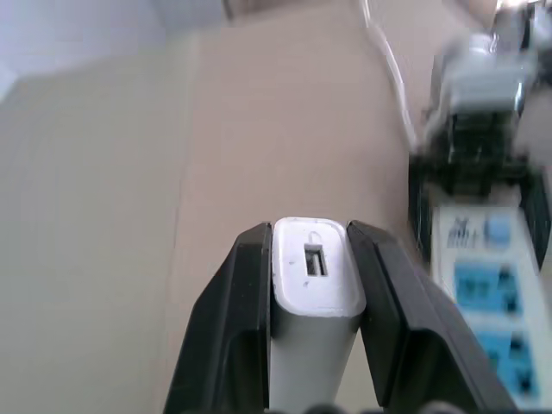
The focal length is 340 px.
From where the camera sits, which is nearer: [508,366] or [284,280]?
[284,280]

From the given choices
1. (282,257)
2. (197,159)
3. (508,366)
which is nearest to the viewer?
(282,257)

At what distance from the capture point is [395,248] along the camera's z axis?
78 millimetres

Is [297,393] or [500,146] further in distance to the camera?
[500,146]

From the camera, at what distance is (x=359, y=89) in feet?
1.346

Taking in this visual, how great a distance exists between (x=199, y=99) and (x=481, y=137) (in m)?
0.363

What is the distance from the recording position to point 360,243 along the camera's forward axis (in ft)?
0.281

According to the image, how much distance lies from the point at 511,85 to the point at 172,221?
0.970 ft

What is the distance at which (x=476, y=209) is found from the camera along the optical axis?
235 mm

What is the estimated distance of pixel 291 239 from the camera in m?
0.092

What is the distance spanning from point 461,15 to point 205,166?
1.326 ft

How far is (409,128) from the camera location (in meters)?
0.347

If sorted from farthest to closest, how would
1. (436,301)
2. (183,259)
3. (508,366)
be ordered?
(183,259) > (508,366) > (436,301)

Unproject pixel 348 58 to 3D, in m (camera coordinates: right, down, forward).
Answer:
(0.098, -0.204, 0.458)

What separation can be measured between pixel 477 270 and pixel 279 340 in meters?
0.176

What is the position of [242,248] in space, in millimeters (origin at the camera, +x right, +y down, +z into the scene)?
(-8, 10, 83)

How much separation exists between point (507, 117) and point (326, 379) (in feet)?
0.702

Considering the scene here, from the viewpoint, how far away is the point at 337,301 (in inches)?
2.96

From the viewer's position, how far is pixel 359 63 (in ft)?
1.458

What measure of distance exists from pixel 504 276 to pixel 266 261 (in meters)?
0.188

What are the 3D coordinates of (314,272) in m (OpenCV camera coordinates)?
(0.009, 0.016, 0.084)

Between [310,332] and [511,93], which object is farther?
[511,93]

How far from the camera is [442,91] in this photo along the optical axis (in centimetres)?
23.6
